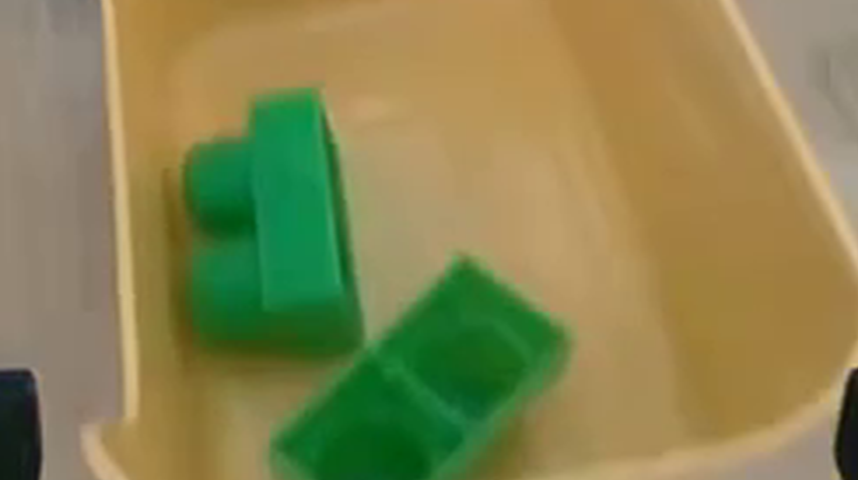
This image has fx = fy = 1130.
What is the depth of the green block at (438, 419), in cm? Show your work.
Actual size ≈ 3.4 cm
Edge pixels: (368, 347), (478, 460)
Size in pixels = √((478 − 368)² + (460 − 347)²) = 158 px
Distance = focal length × actual size ÷ size in pixels = 1130 × 3.4 ÷ 158 = 24.3 cm
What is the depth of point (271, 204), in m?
0.26
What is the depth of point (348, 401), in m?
0.24
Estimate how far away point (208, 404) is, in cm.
26.8
